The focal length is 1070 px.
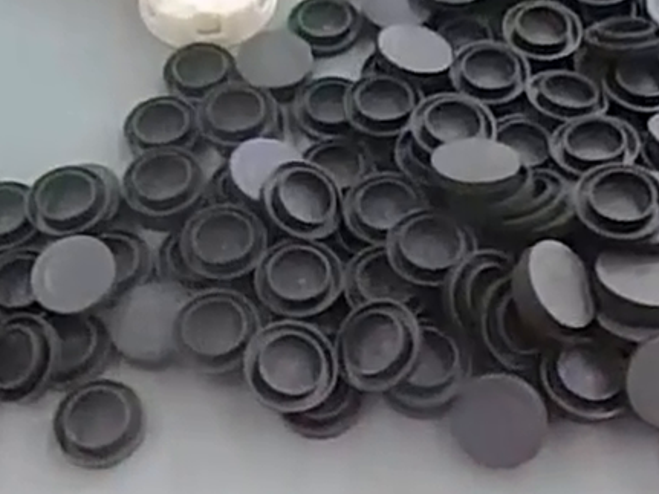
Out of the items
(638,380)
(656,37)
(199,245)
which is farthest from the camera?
(656,37)

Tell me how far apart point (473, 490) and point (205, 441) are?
9.8cm

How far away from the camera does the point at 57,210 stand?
428mm

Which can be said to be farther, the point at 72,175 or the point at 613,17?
the point at 613,17

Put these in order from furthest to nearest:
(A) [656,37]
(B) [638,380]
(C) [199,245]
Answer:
1. (A) [656,37]
2. (C) [199,245]
3. (B) [638,380]

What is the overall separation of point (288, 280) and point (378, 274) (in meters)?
0.035

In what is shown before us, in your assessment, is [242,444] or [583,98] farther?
[583,98]

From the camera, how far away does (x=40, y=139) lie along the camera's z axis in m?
0.462

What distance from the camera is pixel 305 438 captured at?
387 millimetres

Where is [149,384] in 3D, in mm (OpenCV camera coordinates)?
(-68, 52, 399)

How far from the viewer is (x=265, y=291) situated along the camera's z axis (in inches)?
15.93

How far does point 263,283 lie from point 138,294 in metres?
0.052

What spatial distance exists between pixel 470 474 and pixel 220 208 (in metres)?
0.141

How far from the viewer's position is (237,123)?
450mm

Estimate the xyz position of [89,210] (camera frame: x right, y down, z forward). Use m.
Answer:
(-0.096, -0.015, 0.428)

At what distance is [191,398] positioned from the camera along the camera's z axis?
397mm

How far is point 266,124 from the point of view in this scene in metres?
0.451

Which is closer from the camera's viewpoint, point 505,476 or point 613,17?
point 505,476

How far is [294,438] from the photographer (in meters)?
0.388

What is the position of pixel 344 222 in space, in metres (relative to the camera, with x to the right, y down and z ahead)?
(0.006, -0.010, 0.421)

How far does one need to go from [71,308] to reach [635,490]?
0.711ft

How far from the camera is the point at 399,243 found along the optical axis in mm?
406
